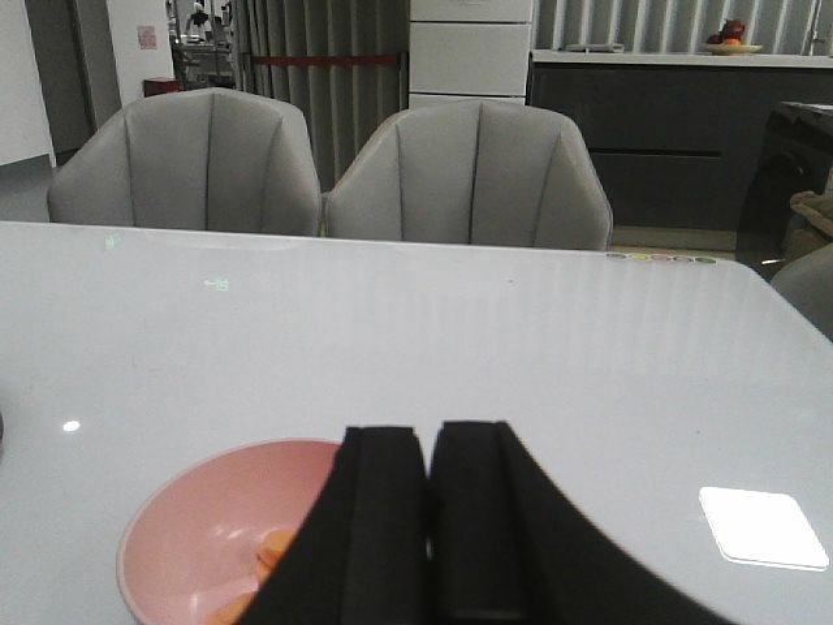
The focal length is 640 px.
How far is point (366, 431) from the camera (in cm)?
11.0
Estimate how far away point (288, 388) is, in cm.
54.5
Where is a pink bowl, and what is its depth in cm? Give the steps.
Position in the image: (191, 539)
Opposite edges: (195, 465), (255, 561)
Size in the image = √((255 − 195)² + (561 − 465)²) = 113 px
Real size ≈ 6.6 cm
Distance = focal length × real size ÷ size in the image = 640 × 6.6 ÷ 113 = 37.4 cm
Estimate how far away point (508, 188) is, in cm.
114.5
